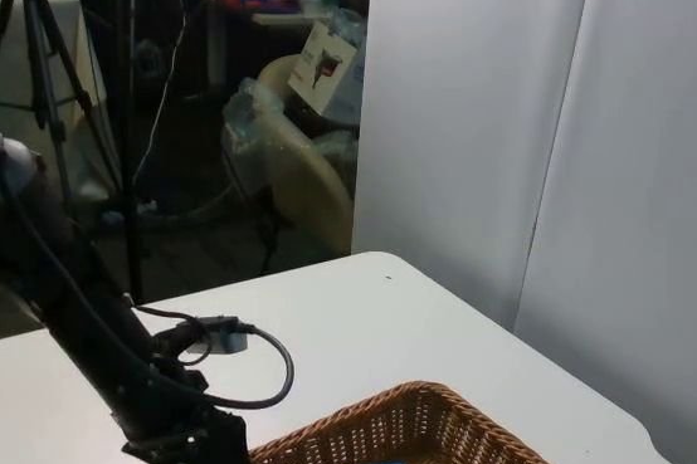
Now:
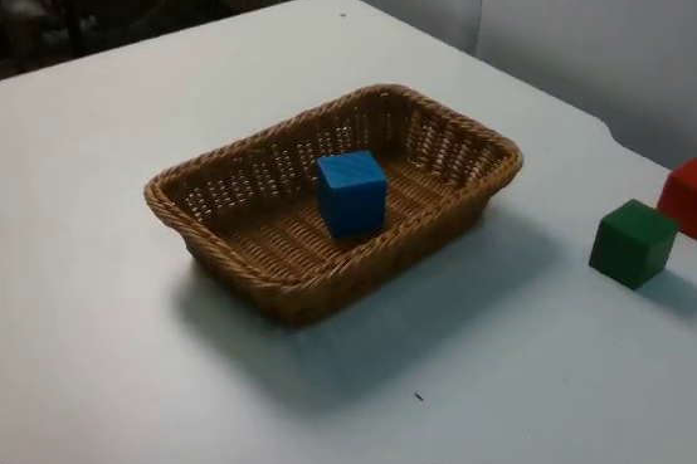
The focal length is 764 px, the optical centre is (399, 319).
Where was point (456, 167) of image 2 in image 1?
out of view
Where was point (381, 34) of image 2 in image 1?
[425, 301]
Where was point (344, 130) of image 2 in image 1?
[379, 425]
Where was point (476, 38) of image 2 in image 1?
[517, 311]
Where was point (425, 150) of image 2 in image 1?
[460, 453]
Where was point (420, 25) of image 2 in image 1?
[463, 289]
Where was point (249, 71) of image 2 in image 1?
[293, 334]
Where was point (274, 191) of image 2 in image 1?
out of view
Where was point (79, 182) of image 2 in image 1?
[106, 460]
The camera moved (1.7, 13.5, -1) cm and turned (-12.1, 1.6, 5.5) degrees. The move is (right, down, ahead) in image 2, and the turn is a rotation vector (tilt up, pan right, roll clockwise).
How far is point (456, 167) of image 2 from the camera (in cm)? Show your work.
Same point in image 1: out of view, so can't triangulate
Depth ≈ 74.1 cm
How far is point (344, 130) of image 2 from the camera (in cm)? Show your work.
Same point in image 1: (379, 425)
Lens distortion: small
Corrected for the turn = (379, 425) rotated by (12.1, -1.6, -5.5) degrees = (360, 266)
Disparity in y = 266 - 130 = 136 px
Pixels from centre = 266 - 319 = -53 px
Depth = (focal length × move down - pixels from centre × move ahead) / disparity = (764 × 13.5 - (-53) × (-1)) / 136 = (10314 - 53) / 136 = 10261 / 136 = 75.4 cm
